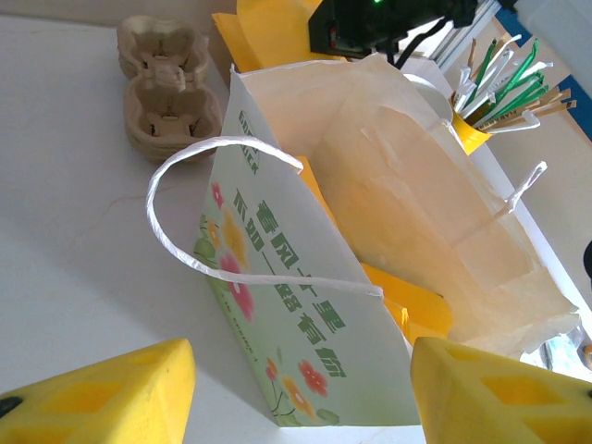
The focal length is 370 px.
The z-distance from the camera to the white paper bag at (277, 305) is 25.3 cm.
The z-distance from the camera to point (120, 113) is 46.9 cm.
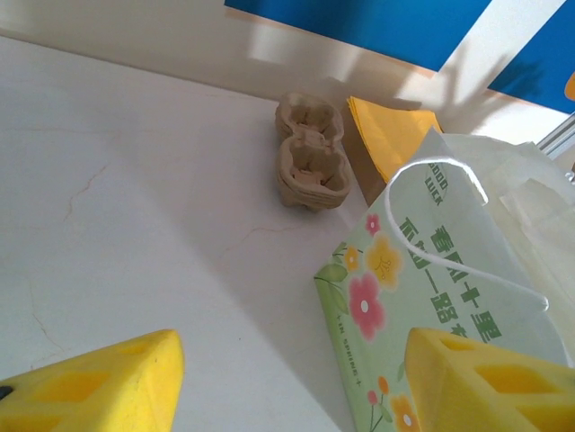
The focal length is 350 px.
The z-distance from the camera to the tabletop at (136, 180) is 46.1 cm.
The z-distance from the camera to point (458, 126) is 80.1 cm.
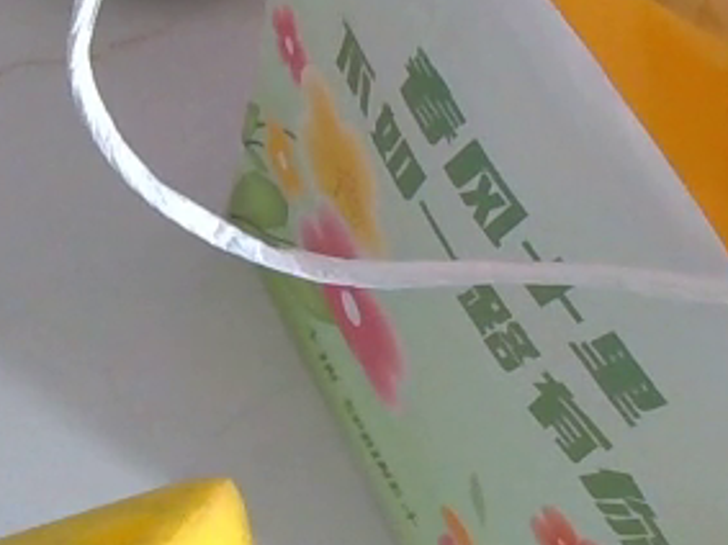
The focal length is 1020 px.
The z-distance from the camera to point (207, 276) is 41.0 cm.
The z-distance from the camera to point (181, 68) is 44.0 cm.
